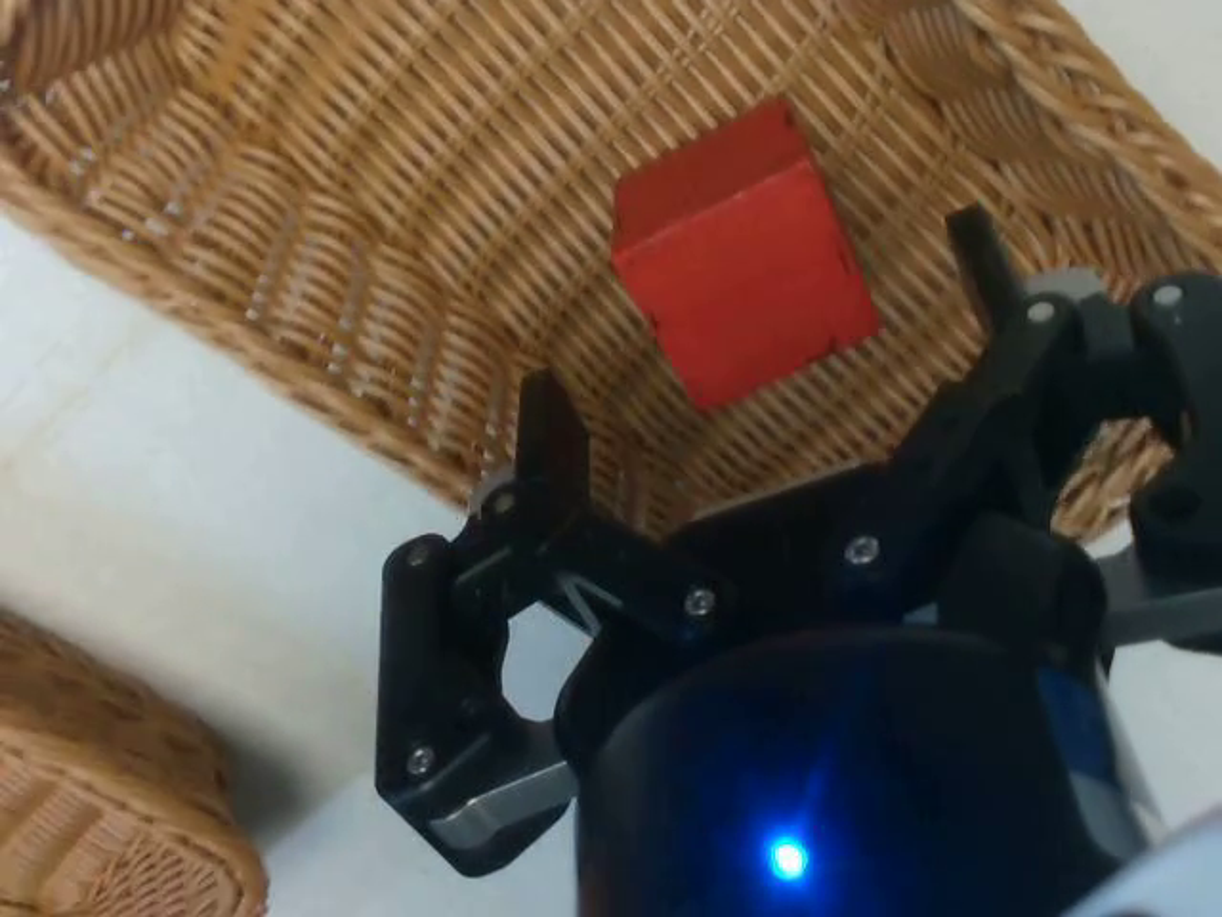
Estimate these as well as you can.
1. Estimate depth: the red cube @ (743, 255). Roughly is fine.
26 centimetres
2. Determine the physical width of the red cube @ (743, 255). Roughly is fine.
5 centimetres
